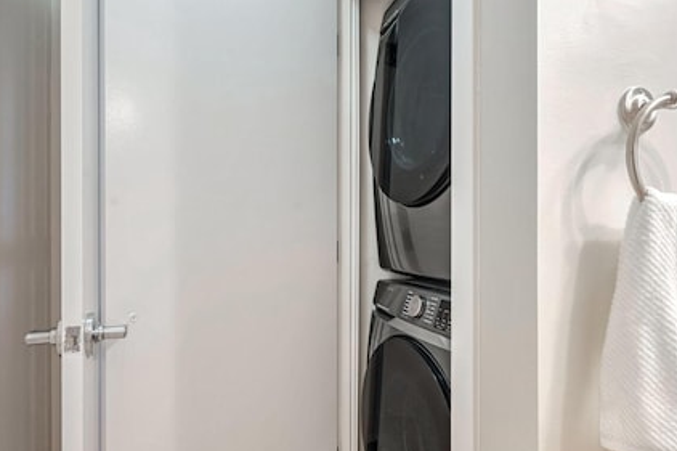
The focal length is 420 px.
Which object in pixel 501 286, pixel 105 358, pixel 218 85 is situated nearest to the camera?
pixel 501 286

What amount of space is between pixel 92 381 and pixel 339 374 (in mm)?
878

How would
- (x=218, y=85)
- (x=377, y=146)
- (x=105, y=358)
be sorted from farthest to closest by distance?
(x=377, y=146) > (x=218, y=85) > (x=105, y=358)

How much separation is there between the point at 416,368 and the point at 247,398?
0.50 meters

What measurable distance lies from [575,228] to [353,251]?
3.07ft

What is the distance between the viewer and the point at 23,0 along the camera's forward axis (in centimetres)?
119

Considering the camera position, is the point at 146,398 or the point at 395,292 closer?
the point at 146,398

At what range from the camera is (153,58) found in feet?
3.51

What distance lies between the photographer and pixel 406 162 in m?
1.26

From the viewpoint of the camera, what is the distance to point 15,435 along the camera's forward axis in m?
1.04

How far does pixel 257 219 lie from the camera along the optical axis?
50.4 inches

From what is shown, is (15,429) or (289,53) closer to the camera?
(15,429)

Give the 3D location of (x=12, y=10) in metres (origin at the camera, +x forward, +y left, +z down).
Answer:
(1.11, 0.89, -0.58)

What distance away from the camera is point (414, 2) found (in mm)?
1223

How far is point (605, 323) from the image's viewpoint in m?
0.71

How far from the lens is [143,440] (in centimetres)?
101

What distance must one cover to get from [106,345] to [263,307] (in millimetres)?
458

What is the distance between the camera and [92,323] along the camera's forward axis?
0.85m

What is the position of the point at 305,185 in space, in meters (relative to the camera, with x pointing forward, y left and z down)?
(1.42, 0.12, -0.13)

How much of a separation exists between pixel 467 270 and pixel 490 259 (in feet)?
0.13

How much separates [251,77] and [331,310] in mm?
805

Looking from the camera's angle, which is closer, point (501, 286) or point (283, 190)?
point (501, 286)

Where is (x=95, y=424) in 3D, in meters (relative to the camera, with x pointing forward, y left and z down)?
(0.89, 0.55, 0.45)
